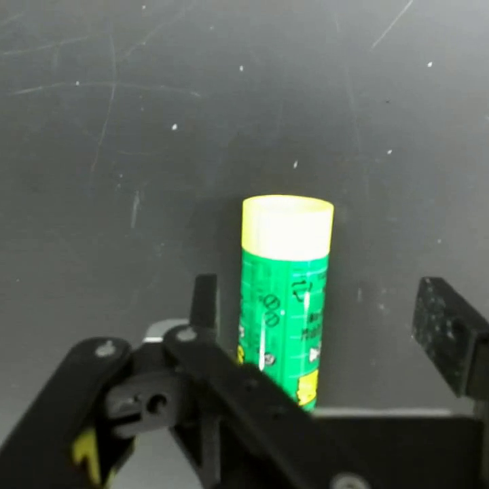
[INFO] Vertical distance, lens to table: 18.4 cm.
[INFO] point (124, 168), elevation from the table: 0.0 cm.
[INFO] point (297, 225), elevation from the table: 3.0 cm.
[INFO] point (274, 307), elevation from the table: 3.1 cm.
